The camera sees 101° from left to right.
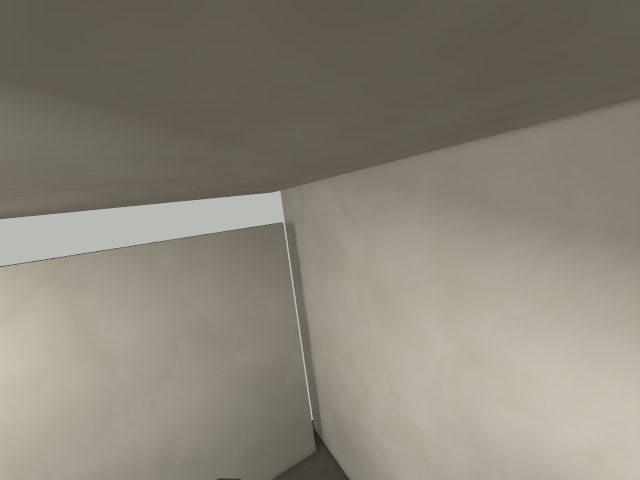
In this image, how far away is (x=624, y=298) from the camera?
1.982 feet

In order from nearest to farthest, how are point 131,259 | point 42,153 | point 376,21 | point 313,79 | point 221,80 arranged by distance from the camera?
point 376,21
point 221,80
point 313,79
point 42,153
point 131,259

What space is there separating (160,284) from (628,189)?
6.708 ft

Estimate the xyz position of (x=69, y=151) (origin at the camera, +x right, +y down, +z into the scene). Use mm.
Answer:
(-373, -132, 395)

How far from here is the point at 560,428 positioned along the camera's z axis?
761mm

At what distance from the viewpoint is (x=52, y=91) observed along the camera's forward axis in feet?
0.731

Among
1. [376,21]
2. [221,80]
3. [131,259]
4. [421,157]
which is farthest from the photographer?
[131,259]

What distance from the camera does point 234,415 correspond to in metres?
1.973

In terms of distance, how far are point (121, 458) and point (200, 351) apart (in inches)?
28.89

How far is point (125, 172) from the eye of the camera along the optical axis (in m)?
0.607

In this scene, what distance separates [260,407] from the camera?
2.071 meters

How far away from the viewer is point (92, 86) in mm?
223

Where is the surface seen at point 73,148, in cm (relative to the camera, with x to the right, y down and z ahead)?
(-35.6, -13.2, 38.3)

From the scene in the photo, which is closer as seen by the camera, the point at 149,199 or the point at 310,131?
the point at 310,131

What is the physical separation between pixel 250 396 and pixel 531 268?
2.032 m

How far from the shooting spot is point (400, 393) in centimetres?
135.6

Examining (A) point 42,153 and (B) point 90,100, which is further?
(A) point 42,153

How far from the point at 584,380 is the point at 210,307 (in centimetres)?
184.9

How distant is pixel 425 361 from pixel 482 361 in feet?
0.915

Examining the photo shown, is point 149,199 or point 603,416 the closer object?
point 603,416

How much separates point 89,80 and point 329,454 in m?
2.911

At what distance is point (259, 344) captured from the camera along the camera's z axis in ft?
6.666

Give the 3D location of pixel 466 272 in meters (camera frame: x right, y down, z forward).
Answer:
(0.511, 0.113, 0.926)
